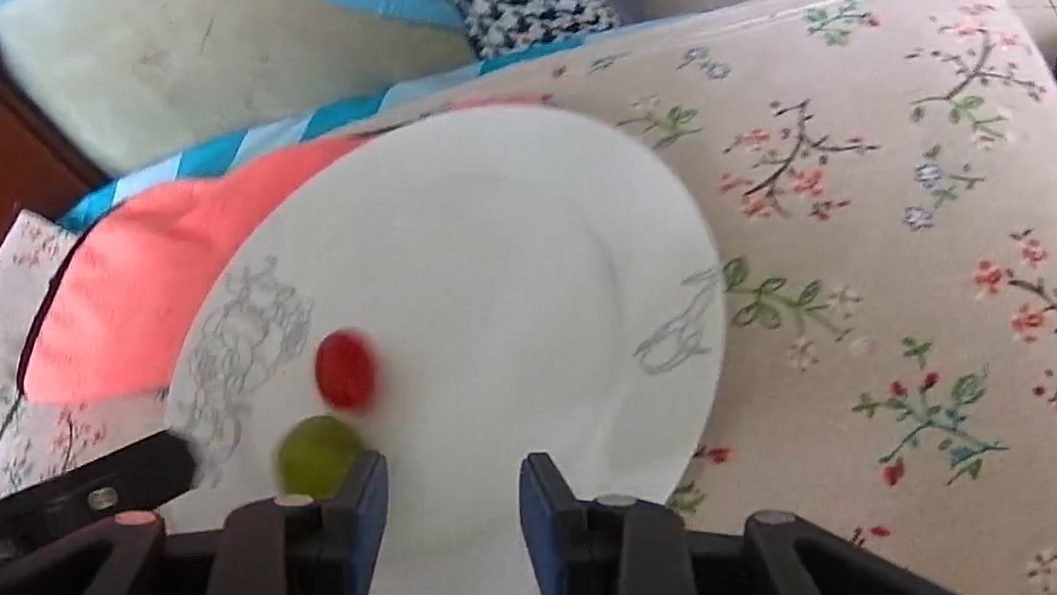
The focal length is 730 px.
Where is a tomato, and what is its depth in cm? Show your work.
Pixel: (346, 365)
Endpoints: (342, 411), (350, 332)
Size in the image = √((350 − 342)² + (411 − 332)²) = 79 px
True size ≈ 2.7 cm
Depth = focal length × true size ÷ size in the image = 730 × 2.7 ÷ 79 = 24.9 cm
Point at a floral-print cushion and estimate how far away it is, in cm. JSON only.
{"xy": [894, 247], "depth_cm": 19.1}
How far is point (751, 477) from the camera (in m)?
0.176
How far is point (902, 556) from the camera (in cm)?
14.4
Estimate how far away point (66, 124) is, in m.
0.489
